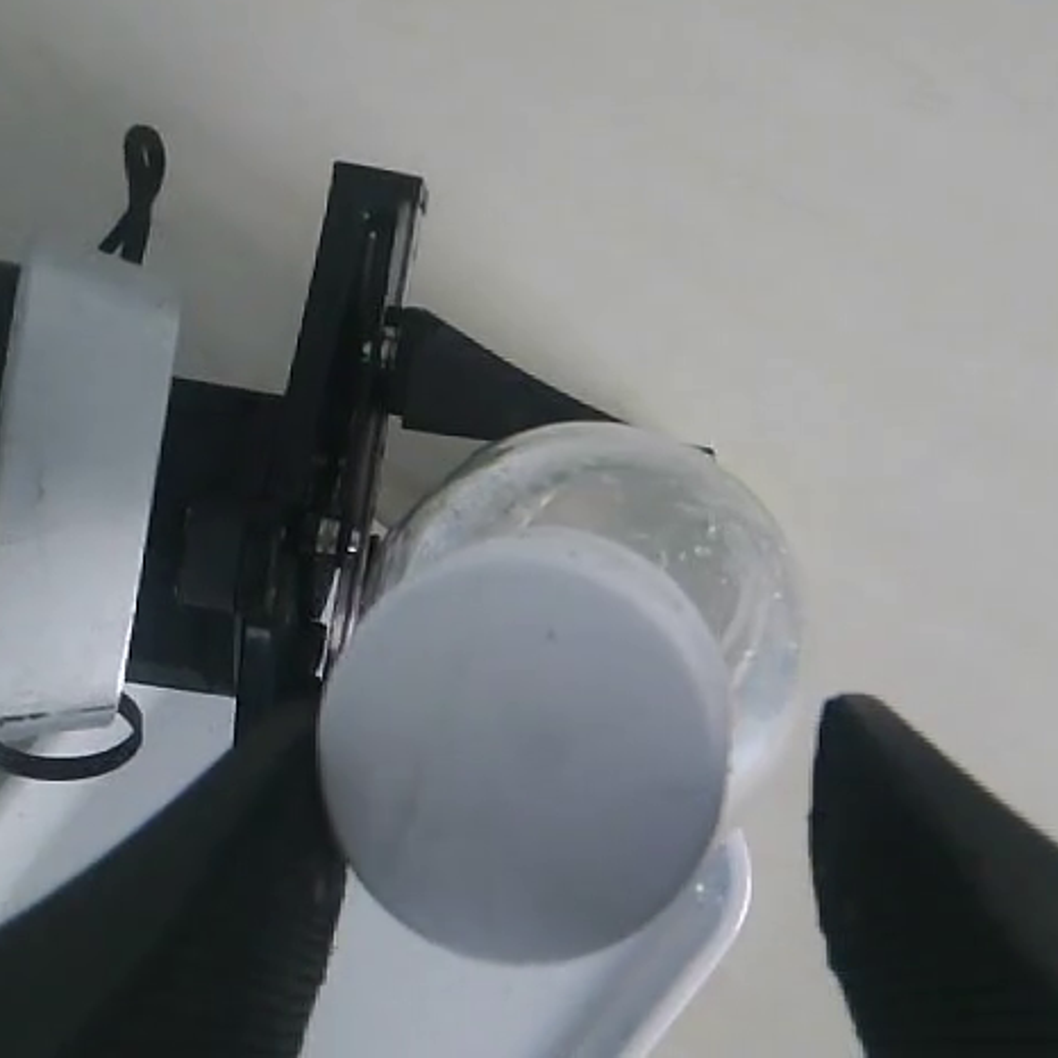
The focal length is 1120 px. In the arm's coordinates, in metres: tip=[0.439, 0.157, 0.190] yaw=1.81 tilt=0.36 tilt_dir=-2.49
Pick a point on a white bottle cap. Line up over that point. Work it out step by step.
White bottle cap: at (532, 752)
Spot straight below the gripper: (586, 782)
Offset right in the picture: about -0.003 m
Offset up in the picture: about 0.008 m
Picture right, in the arm's axes = (cos(yaw), sin(yaw)) = (cos(1.81), sin(1.81)) = (-0.237, 0.972)
Picture up, in the arm's axes = (-sin(yaw), cos(yaw)) = (-0.972, -0.237)
Move = offset right * picture right + offset up * picture up = -0.003 * (-0.237, 0.972) + 0.008 * (-0.972, -0.237) = (-0.007, -0.005) m
Target = tip + move = (0.439, 0.157) + (-0.007, -0.005) = (0.432, 0.152) m
Length of the move = sqrt((-0.007)^2 + (-0.005)^2) = 0.009 m
Lined up already (within 0.02 m)? 0.009 < 0.02, so yes
